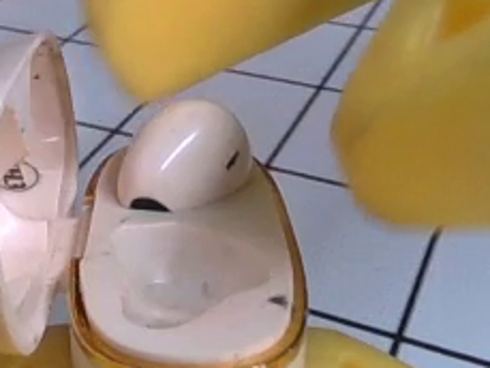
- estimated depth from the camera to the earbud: 9 cm.
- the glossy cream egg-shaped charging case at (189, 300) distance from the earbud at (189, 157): 2 cm.
